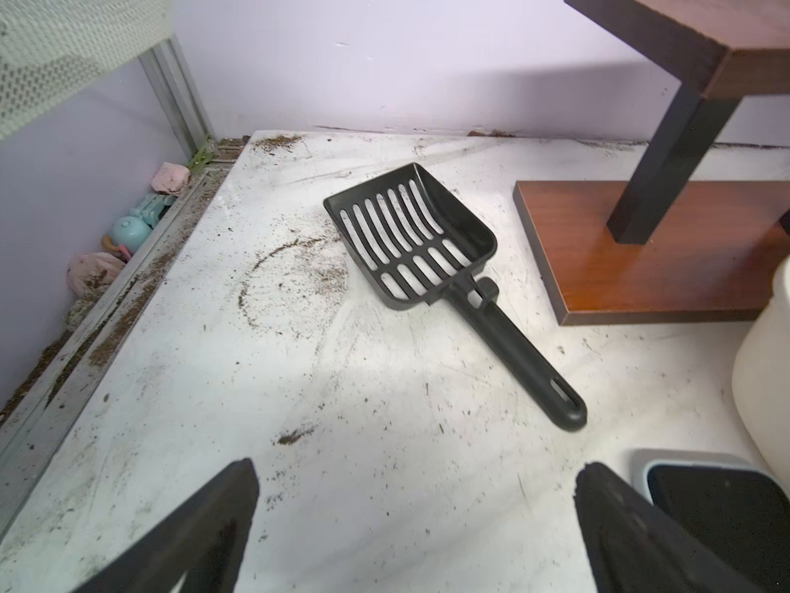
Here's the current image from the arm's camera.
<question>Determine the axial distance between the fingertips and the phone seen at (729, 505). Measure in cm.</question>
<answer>Around 4.1 cm forward.</answer>
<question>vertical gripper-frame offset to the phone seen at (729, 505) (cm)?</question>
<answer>Moving 7.7 cm down aligns it.</answer>
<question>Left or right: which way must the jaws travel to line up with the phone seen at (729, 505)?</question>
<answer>Hmm, right.</answer>
